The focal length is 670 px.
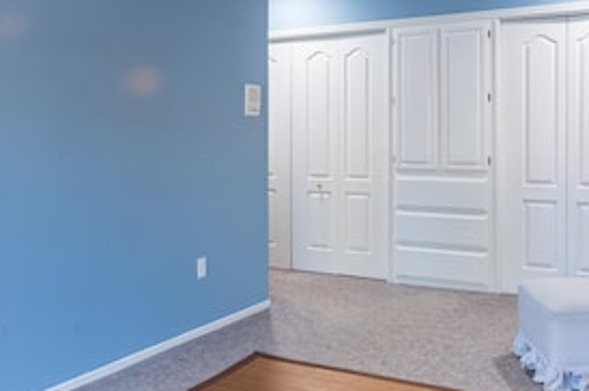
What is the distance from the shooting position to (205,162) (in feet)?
13.4

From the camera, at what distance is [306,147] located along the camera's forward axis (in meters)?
5.78

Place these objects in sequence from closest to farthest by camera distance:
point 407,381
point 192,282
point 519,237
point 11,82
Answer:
point 11,82 < point 407,381 < point 192,282 < point 519,237

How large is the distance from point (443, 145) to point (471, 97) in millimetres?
417

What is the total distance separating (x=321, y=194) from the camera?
577 cm

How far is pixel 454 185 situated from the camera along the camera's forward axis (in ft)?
16.8

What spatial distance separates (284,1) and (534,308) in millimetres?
3501

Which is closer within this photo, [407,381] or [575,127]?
[407,381]

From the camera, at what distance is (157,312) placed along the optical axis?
12.3 ft

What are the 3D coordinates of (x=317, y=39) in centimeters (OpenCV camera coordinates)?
(19, -134, 563)

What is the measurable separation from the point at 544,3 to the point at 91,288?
359 cm

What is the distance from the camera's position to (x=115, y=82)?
11.0 ft

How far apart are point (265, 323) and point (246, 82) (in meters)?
1.58

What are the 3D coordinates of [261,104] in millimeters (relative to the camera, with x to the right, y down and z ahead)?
(-231, -642, 4597)

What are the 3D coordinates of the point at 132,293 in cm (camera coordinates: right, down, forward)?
(-85, 50, 356)

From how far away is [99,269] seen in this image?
334 centimetres

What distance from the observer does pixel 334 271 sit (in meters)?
5.79

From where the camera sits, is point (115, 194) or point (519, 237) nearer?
point (115, 194)

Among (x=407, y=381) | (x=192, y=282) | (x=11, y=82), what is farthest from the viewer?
(x=192, y=282)

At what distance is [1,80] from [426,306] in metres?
3.17

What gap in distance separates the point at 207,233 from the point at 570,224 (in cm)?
258

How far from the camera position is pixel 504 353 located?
3.73 m

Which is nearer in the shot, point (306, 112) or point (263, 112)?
point (263, 112)
